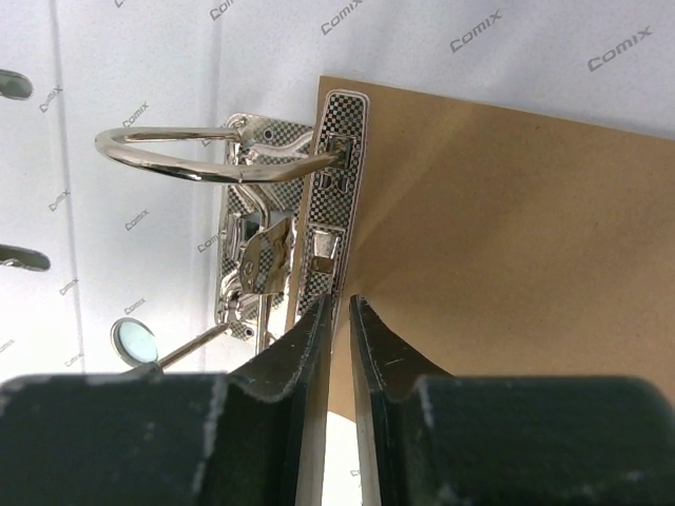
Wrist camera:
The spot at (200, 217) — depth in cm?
15.9 centimeters.
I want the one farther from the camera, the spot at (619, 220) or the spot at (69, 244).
The spot at (69, 244).
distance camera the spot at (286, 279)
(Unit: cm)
15.2 centimeters.
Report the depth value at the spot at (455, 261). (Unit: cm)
13.1 centimeters.
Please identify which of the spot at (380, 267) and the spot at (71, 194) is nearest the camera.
The spot at (380, 267).
